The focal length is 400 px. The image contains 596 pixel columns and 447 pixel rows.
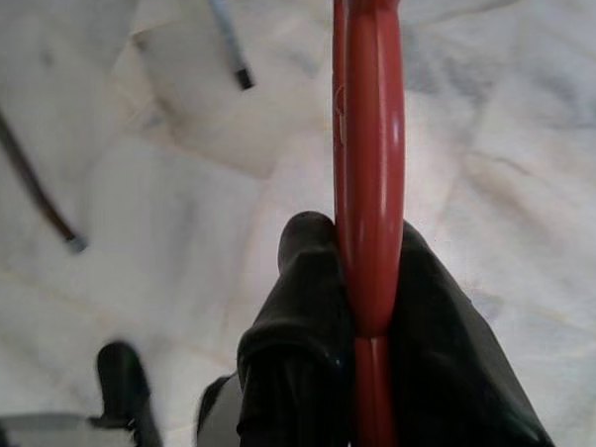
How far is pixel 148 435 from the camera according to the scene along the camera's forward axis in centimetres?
56.1

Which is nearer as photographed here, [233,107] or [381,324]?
[381,324]

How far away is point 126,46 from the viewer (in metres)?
0.677

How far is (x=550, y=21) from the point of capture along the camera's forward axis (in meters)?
0.685

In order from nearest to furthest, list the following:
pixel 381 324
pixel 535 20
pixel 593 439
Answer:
pixel 381 324
pixel 593 439
pixel 535 20

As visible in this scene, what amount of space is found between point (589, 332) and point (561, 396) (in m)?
0.102

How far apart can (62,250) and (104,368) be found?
197 millimetres

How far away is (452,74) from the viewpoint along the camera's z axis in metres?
0.644

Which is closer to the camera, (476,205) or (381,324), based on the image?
(381,324)

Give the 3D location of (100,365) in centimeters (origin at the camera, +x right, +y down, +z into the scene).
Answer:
(-28.2, 20.3, 56.4)

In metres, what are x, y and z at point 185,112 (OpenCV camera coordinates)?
(-0.182, -0.180, 0.644)

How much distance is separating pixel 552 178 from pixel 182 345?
0.626 m

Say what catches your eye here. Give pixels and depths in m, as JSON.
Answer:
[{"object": "red plastic bar", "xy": [368, 137], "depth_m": 0.059}]

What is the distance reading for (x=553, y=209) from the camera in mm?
617

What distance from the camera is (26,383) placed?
23.83 inches

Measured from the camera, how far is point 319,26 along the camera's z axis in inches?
25.72

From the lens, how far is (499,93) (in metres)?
0.642
